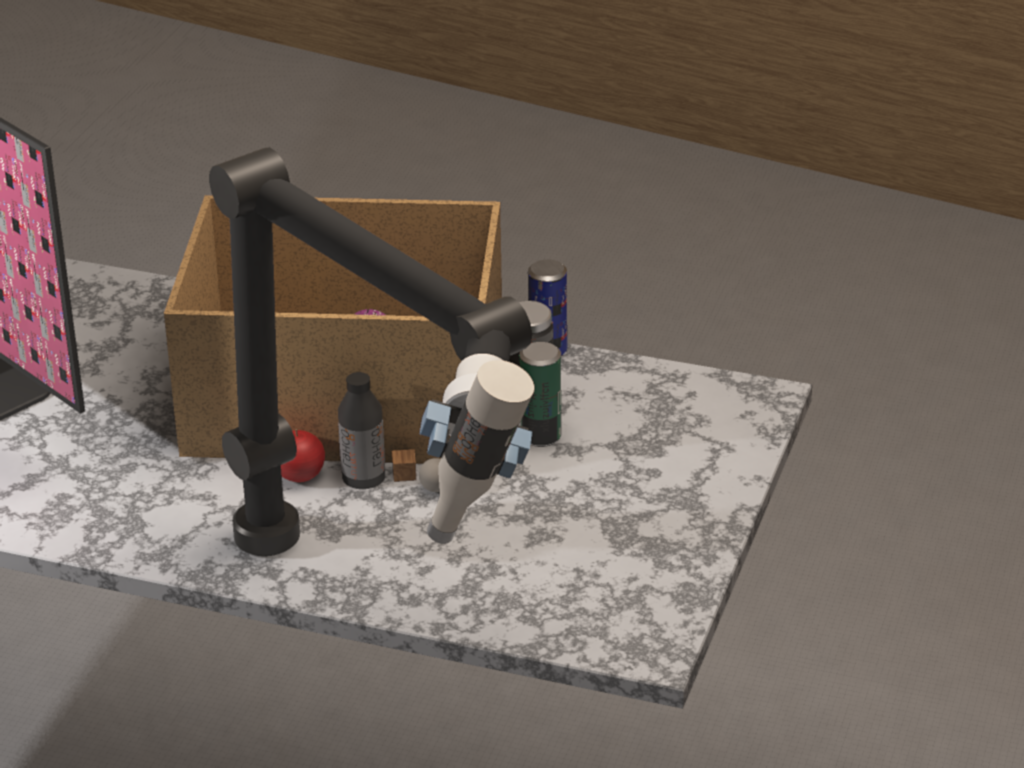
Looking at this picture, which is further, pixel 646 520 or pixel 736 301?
pixel 736 301

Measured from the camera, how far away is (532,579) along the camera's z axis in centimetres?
303.7

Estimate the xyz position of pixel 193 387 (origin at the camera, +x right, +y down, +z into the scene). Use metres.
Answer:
(-0.406, 0.004, 3.198)

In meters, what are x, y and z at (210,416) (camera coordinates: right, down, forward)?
(-0.387, 0.042, 3.221)

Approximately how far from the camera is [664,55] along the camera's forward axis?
5.842m

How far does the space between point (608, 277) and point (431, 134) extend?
0.774 metres

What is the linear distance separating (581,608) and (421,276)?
1.586 feet

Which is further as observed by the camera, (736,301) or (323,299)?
(736,301)

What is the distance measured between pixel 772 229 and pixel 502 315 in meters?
2.904

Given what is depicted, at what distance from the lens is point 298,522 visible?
3.094 metres

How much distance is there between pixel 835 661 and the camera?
4.352 metres

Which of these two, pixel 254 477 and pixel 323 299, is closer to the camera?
pixel 254 477

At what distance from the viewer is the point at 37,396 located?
3.364 m

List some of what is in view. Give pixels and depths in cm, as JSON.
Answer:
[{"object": "bottle", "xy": [479, 442], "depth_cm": 255.9}]

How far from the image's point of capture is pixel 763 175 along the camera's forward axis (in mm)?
5788

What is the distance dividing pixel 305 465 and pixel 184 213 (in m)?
2.599

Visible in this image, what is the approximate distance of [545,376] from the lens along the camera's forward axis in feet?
10.505

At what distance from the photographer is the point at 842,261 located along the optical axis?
546.4cm
